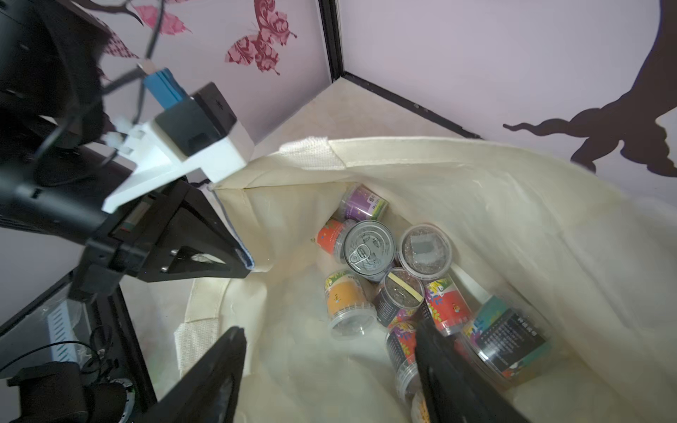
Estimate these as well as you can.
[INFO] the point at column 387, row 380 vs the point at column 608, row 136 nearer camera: The point at column 387, row 380
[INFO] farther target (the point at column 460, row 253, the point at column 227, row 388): The point at column 460, row 253
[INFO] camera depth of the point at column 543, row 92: 38.9 centimetres
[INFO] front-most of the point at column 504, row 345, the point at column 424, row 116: The point at column 504, row 345
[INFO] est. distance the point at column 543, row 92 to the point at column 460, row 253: 30.0 centimetres
